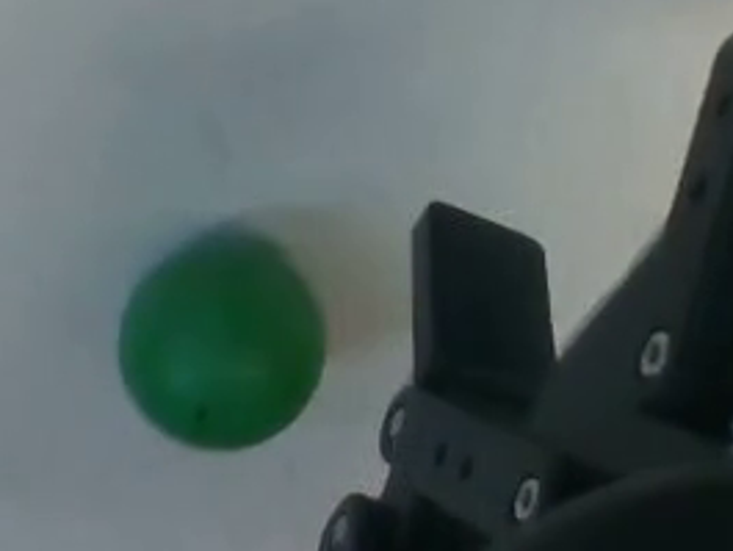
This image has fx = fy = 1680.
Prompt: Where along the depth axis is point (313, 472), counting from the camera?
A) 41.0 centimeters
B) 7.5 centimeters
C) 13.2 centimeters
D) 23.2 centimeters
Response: A

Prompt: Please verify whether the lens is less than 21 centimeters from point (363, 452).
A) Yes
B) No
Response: B

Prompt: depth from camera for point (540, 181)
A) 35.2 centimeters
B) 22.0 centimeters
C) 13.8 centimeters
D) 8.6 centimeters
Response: A

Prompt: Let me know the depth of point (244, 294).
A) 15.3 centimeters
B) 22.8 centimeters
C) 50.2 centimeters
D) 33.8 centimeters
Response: D

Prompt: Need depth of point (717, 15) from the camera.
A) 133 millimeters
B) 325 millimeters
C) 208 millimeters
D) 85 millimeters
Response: B

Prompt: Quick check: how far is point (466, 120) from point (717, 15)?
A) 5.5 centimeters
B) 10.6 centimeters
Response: A

